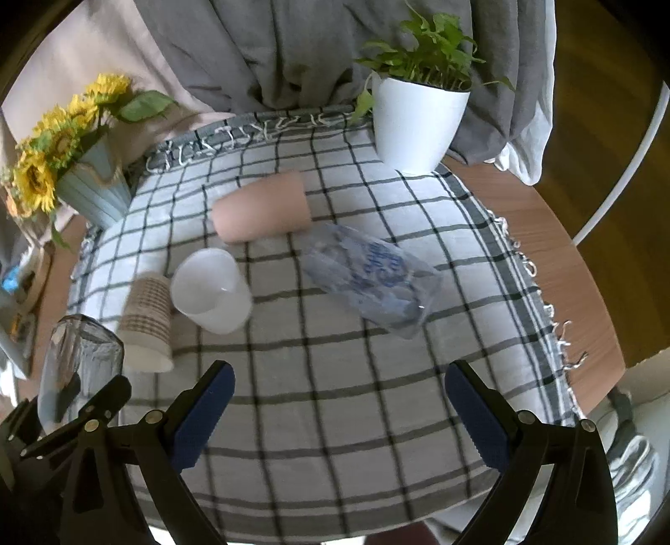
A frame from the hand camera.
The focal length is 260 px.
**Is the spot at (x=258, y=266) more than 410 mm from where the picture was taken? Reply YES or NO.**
NO

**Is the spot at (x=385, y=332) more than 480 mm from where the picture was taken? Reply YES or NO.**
NO

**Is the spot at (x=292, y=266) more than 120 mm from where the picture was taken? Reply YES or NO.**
YES

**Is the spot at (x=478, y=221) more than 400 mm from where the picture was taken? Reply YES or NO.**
NO

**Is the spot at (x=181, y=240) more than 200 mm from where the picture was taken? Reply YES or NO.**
YES

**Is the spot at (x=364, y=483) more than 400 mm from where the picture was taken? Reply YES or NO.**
NO

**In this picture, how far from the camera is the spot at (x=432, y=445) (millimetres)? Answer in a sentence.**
The image puts the spot at (x=432, y=445) at a depth of 191 mm.

